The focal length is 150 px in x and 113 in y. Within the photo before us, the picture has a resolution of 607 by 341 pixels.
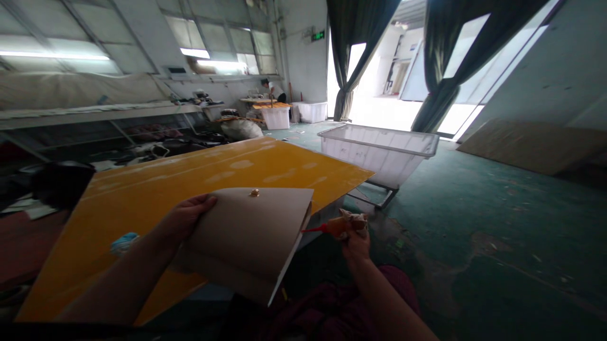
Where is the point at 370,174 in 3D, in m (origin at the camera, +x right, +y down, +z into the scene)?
(0.299, 0.013, 0.710)

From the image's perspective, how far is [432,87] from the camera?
2654mm

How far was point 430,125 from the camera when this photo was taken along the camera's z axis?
10.036 feet

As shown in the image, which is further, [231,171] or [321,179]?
[231,171]

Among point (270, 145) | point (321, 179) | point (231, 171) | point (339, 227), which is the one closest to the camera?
point (339, 227)

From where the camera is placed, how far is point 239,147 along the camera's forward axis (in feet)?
3.388

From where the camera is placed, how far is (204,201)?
0.293 meters

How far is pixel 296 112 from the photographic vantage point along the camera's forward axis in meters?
4.472

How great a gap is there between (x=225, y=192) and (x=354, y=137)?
1335 mm

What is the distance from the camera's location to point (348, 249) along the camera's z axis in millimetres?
355

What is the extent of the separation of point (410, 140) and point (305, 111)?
12.917ft

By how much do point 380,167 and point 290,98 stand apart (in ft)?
19.721

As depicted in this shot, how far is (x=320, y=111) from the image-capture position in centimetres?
462.2

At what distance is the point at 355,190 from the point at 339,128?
2.726 ft

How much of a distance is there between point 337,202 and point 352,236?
568mm

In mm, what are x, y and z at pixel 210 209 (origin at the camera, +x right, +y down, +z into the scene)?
(-185, 95, 292)

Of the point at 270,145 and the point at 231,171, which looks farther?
the point at 270,145

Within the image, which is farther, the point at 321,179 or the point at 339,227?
the point at 321,179

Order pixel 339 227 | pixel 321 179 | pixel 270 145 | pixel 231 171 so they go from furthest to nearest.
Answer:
1. pixel 270 145
2. pixel 231 171
3. pixel 321 179
4. pixel 339 227

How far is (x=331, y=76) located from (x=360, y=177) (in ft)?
16.663

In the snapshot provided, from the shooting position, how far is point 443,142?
320.7cm

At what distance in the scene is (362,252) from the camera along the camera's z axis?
13.14 inches

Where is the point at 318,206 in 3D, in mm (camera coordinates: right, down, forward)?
(42, 157, 512)
